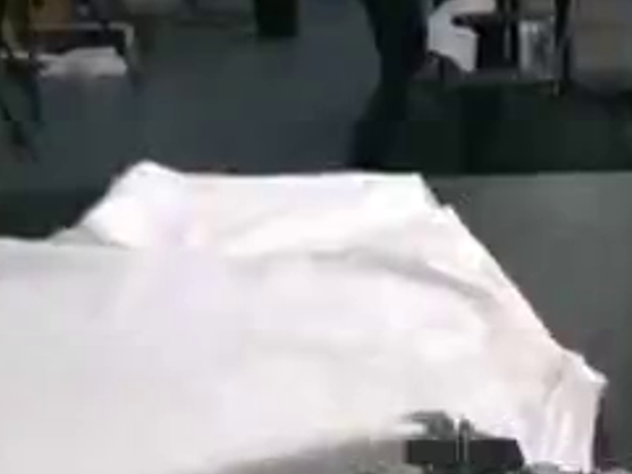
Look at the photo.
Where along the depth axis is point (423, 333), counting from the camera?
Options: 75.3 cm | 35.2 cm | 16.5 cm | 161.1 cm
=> 35.2 cm
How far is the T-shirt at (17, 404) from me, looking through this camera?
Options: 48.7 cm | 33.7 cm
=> 33.7 cm
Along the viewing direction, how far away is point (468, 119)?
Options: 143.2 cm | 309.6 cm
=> 143.2 cm
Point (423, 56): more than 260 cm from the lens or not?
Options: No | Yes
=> No
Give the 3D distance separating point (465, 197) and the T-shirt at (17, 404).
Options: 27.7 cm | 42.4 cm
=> 27.7 cm
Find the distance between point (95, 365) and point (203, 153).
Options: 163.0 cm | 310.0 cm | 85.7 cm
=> 310.0 cm
